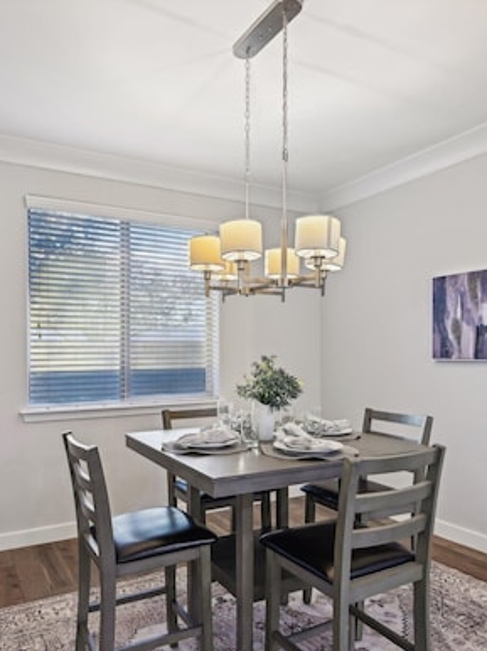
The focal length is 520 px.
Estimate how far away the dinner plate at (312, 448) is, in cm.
208.6
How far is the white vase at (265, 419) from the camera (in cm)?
236.9
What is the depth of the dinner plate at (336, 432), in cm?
257.5
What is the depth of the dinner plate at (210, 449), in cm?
218.8
